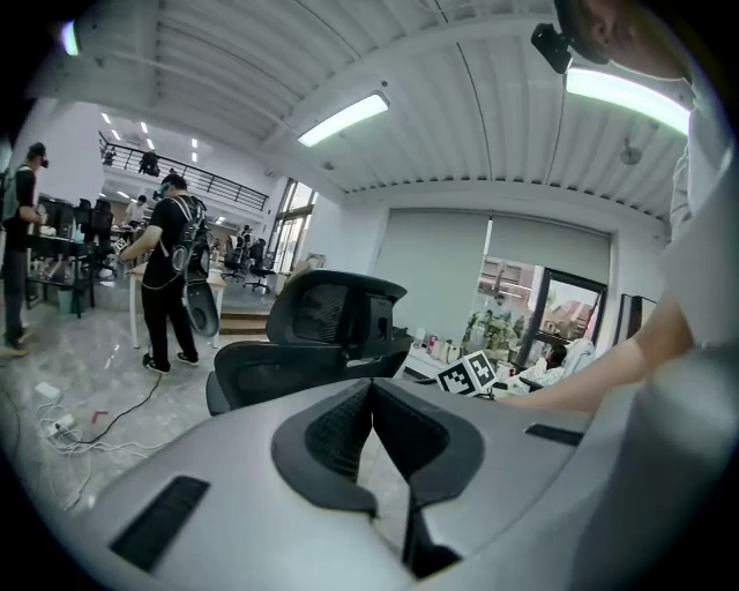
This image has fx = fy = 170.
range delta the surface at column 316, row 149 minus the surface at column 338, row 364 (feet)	6.0
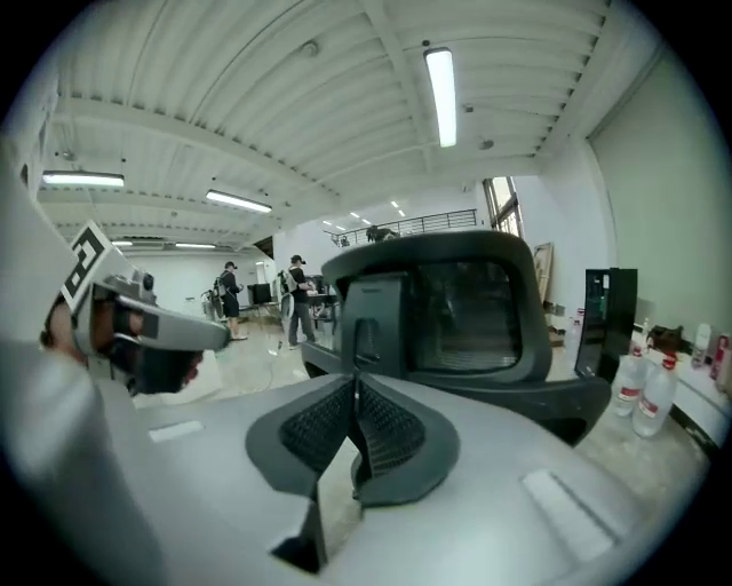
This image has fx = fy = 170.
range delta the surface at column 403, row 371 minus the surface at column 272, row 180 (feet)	-7.3
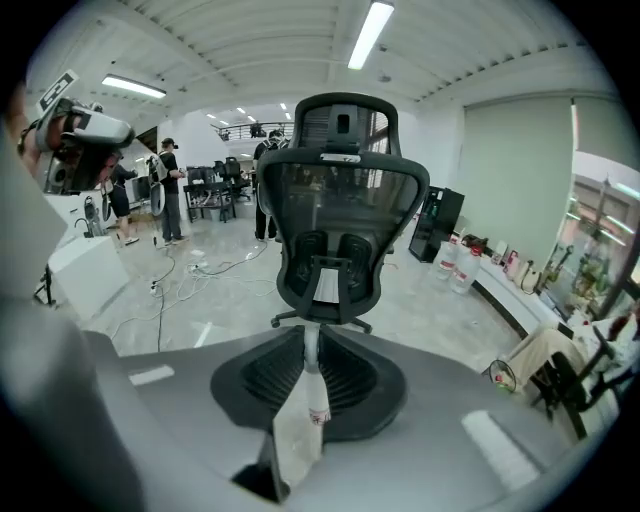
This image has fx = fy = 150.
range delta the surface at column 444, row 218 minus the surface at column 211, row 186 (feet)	-3.0
